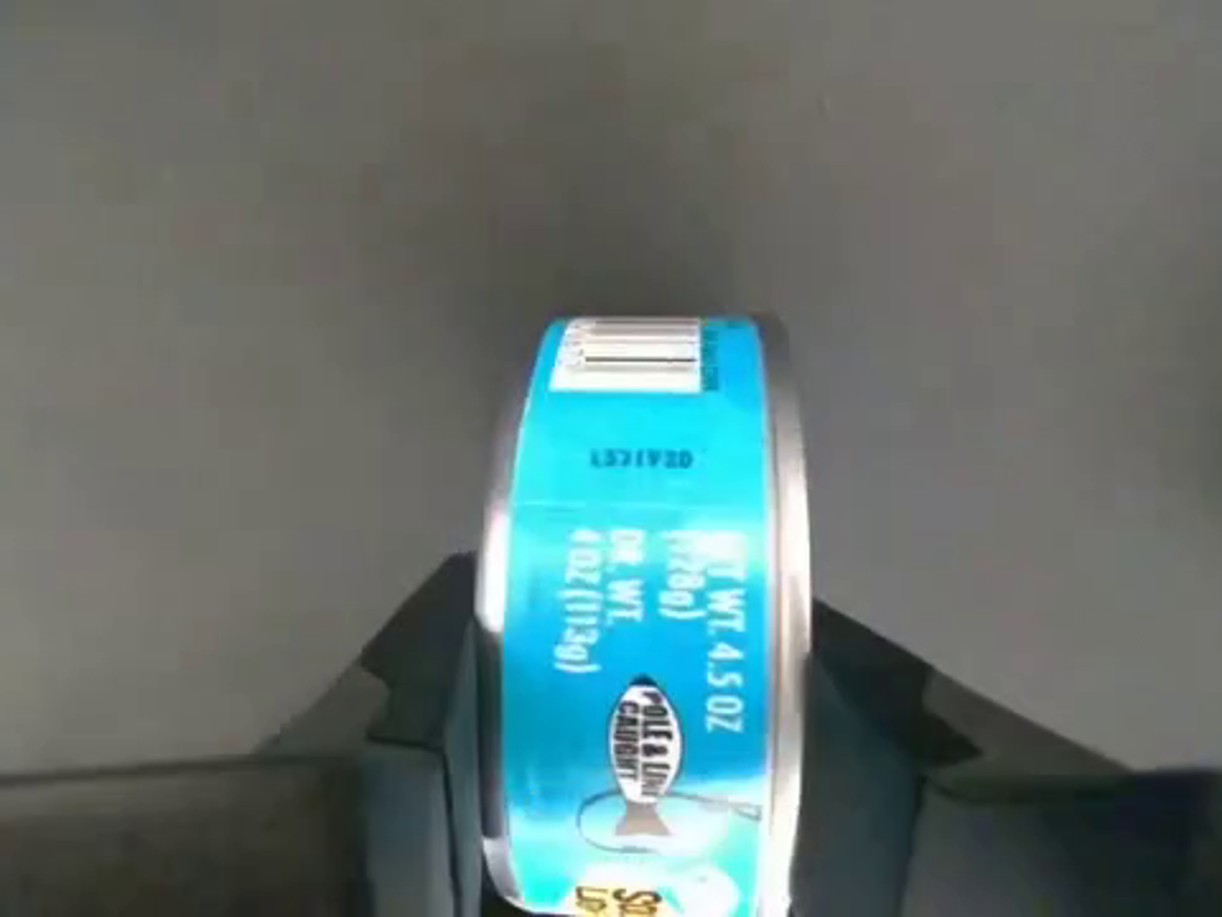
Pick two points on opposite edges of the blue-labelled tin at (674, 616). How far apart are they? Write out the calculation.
Actual span ≈ 3.3 cm
Opposite edges: (479, 616), (808, 616)
Span in pixels = 808 - 479 = 329 px
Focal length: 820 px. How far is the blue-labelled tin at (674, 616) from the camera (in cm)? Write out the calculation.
Distance = focal length · actual span / span in pixels = 820 · 3.3 / 329 = 8.2 cm
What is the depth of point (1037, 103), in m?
0.141
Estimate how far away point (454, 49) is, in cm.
14.0
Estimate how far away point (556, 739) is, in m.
0.082
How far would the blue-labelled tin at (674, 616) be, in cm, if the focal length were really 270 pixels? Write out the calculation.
Distance = focal length · actual span / span in pixels = 270 · 3.3 / 329 = 2.7 cm
